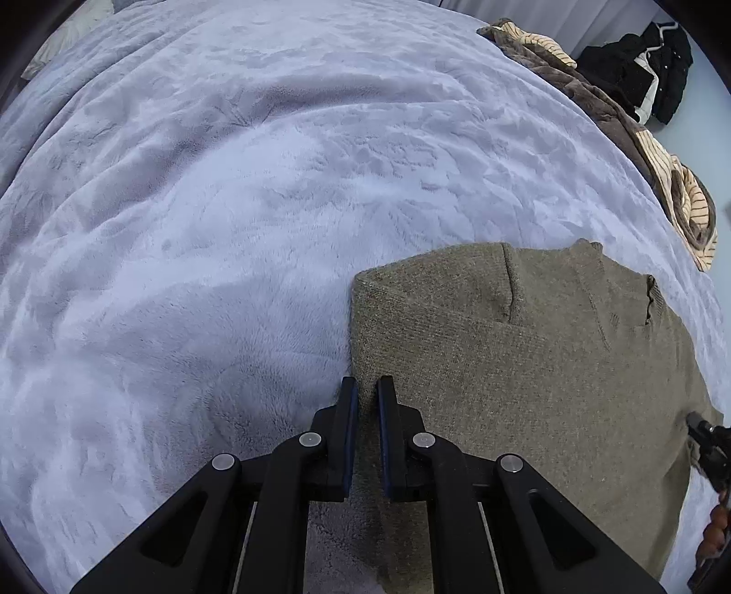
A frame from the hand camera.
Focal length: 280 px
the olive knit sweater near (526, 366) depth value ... 0.130 meters
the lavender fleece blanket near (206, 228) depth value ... 0.134 meters
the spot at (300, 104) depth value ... 0.180 meters
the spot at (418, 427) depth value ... 0.086 meters
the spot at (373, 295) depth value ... 0.126 meters
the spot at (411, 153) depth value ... 0.163 meters
